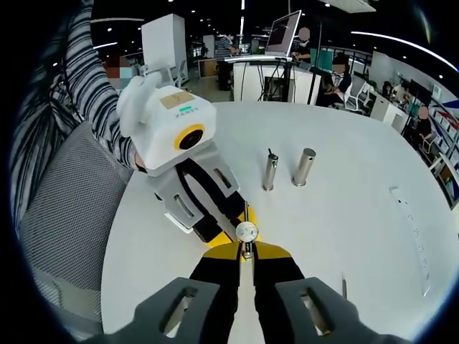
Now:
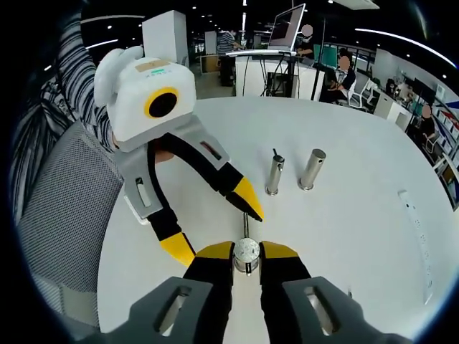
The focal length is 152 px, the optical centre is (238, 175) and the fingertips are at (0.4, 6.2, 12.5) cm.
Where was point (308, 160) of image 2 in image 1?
[300, 159]
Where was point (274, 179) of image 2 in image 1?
[269, 176]
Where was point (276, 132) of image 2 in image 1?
[272, 135]
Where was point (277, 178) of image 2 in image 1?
[272, 175]
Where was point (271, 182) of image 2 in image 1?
[267, 178]
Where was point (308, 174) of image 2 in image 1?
[300, 171]
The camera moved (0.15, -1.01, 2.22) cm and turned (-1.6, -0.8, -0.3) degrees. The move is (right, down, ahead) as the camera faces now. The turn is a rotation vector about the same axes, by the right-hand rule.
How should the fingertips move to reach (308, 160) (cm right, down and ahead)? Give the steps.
Match in image 1: (300, 159)
Lens distortion: small
Without the rotation = (300, 159) rotated by (1.6, 0.8, 0.3) degrees = (303, 155)
Shift in x = 303 - 308 = -5 px, too small to triangulate
Estimated depth: about 19.0 cm
Right of the camera: about 9.4 cm
Down from the camera: about -2.0 cm
From the fingertips = (right, down, depth) - fingertips = (9.4, -2.0, 19.0) - (0.4, 6.2, 12.5) = (9.0, -8.2, 6.5) cm
If I closed now, would that point be between the fingertips? no
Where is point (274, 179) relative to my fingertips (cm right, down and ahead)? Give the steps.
Match in image 1: (269, 176)
Lens distortion: small
Without the rotation = (269, 176) rotated by (1.6, 0.8, 0.3) degrees = (271, 172)
Shift in y = 172 - 179 = -7 px, too small to triangulate
Estimated depth: about 18.6 cm
Right of the camera = (x - centre x) * depth / focal length = (274 - 238) * 18.6 / 152 = 4.4 cm
Down from the camera = (y - centre y) * depth / focal length = (179 - 175) * 18.6 / 152 = 0.5 cm
From the fingertips = (right, down, depth) - fingertips = (4.4, 0.5, 18.6) - (0.4, 6.2, 12.5) = (4.0, -5.7, 6.1) cm
If I closed now, would that point be between the fingertips? no
